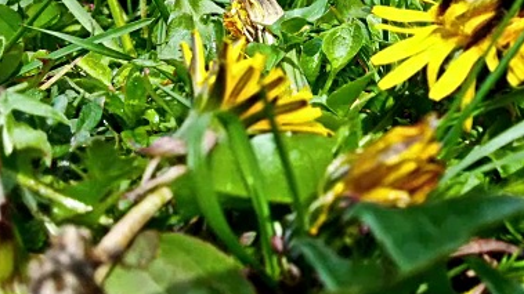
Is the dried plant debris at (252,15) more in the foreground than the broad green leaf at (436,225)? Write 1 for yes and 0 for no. 0
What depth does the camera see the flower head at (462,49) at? Maybe 0.21 metres.
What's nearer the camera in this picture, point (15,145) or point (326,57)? Point (15,145), by the look of it.
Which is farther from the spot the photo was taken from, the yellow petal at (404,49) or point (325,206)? That would be the yellow petal at (404,49).
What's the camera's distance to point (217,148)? 0.19 metres, roughly.
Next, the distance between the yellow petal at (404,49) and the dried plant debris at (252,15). Best guess: 0.04 metres.
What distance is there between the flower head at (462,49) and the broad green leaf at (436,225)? ~0.05 metres
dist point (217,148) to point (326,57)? Straight line: 0.05 metres.
